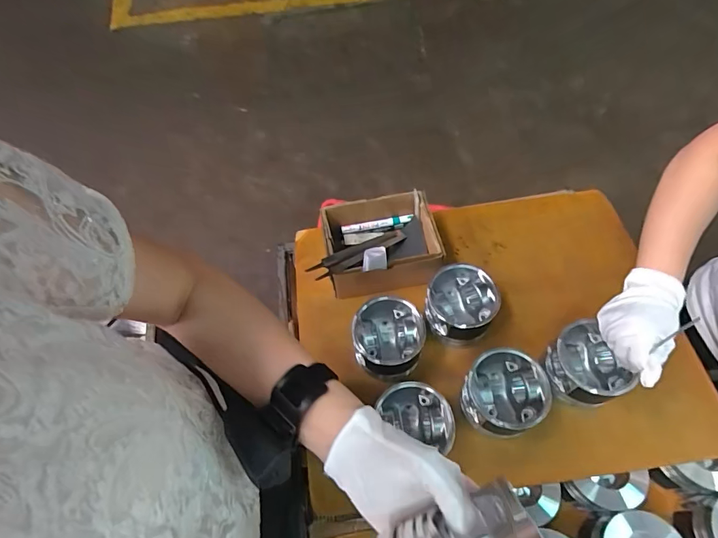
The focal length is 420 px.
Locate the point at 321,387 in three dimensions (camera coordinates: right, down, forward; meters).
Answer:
(-0.031, 0.097, 0.344)

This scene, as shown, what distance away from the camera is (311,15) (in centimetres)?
251.9

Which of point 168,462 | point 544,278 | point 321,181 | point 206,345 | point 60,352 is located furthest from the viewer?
point 321,181

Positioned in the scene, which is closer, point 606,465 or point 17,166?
point 17,166

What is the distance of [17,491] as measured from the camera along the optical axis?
0.184 m

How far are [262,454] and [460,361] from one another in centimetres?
46.7

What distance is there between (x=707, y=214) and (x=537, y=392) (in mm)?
321

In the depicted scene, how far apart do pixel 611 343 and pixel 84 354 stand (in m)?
0.559

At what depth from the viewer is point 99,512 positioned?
212 millimetres

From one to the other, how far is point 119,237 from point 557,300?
0.709 metres

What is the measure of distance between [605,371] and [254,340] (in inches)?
21.44

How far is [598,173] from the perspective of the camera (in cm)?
178.8

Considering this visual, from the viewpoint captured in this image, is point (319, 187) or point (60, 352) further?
point (319, 187)

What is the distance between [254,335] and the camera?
0.369 meters

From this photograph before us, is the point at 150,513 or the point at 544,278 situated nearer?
the point at 150,513

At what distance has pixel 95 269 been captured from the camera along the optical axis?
273 millimetres

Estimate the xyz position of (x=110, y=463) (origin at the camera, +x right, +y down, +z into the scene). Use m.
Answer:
(-0.132, 0.103, 0.222)

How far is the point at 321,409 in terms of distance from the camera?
329mm

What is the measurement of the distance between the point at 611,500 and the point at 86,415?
74.9 centimetres

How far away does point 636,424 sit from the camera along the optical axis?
0.631 m

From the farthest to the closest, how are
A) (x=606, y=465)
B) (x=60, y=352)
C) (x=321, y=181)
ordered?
(x=321, y=181), (x=606, y=465), (x=60, y=352)

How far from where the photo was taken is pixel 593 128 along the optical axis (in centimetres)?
187.0

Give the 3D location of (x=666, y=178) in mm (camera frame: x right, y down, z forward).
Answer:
(417, -123, 569)
